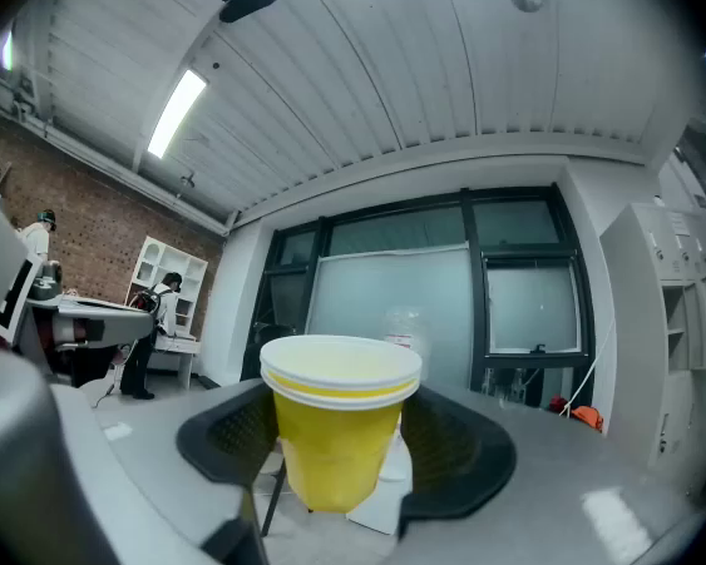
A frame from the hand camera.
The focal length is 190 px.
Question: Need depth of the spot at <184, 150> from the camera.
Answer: 1592 mm

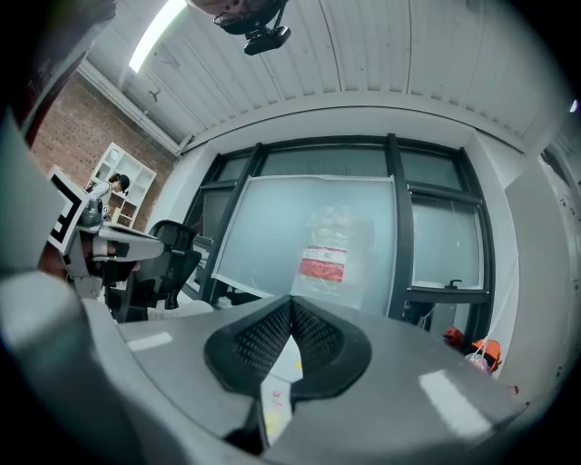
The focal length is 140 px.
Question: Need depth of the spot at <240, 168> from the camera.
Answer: 1998 mm

